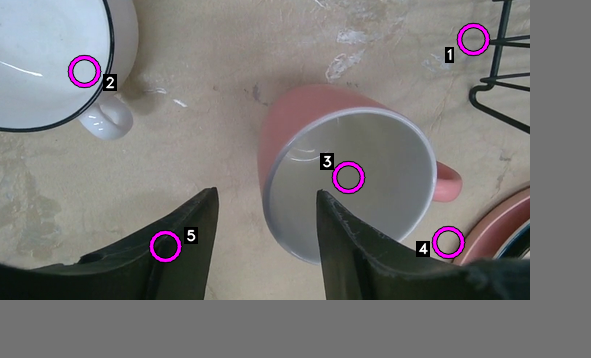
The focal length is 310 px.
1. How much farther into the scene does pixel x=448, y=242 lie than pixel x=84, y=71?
approximately 3.8 inches
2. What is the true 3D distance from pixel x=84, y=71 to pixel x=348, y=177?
approximately 7.2 inches
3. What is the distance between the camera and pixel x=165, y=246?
approximately 3.4 inches
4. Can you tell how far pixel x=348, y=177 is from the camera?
approximately 8.3 inches
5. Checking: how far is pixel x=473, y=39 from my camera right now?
approximately 8.7 inches
